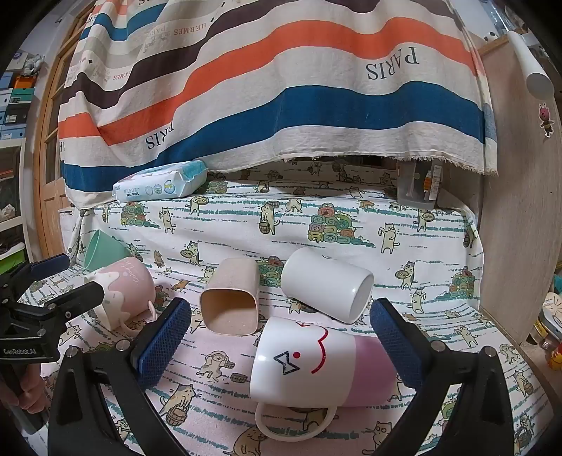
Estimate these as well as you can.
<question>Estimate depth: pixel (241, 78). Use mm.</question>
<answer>It's 313 millimeters away.</answer>
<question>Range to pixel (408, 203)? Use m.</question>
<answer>I'd estimate 0.318 meters.</answer>
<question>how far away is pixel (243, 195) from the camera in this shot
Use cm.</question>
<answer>Close to 37.8 centimeters.</answer>
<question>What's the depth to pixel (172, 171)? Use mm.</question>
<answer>About 355 millimeters from the camera.</answer>
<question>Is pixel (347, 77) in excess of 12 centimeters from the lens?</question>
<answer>Yes</answer>
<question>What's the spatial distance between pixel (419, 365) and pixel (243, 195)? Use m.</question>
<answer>My estimate is 0.364 meters.</answer>
